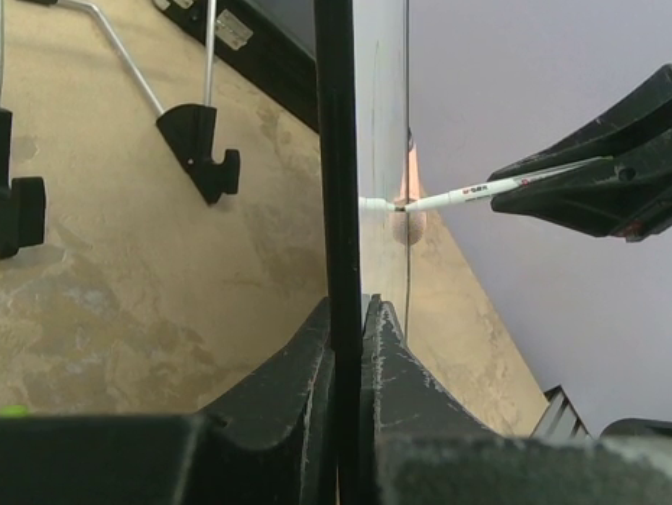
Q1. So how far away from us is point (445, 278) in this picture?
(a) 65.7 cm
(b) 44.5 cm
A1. a

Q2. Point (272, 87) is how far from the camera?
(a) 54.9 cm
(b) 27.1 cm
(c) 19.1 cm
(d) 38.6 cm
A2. a

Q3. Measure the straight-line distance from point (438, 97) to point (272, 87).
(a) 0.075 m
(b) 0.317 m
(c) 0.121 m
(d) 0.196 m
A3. b

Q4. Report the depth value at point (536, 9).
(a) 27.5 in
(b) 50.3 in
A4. a

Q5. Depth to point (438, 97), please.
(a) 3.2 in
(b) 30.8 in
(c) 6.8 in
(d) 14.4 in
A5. b

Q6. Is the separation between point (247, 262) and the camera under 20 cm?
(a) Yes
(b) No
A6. b

